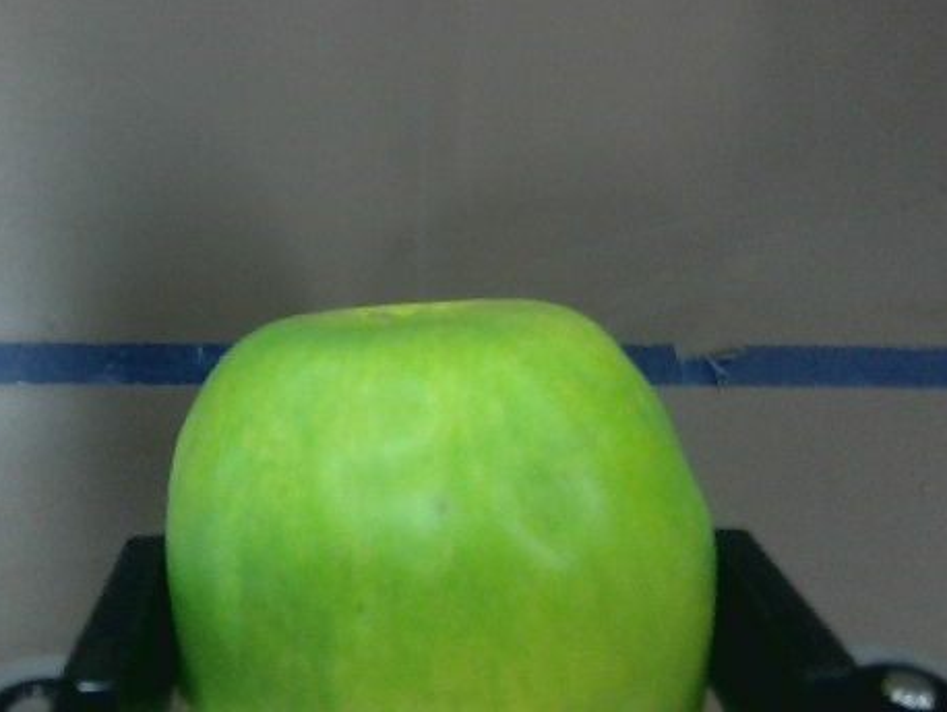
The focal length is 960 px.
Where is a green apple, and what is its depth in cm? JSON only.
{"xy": [437, 506], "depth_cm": 12.2}
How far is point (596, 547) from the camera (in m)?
0.12
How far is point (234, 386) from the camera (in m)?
0.14
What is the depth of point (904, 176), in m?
0.22
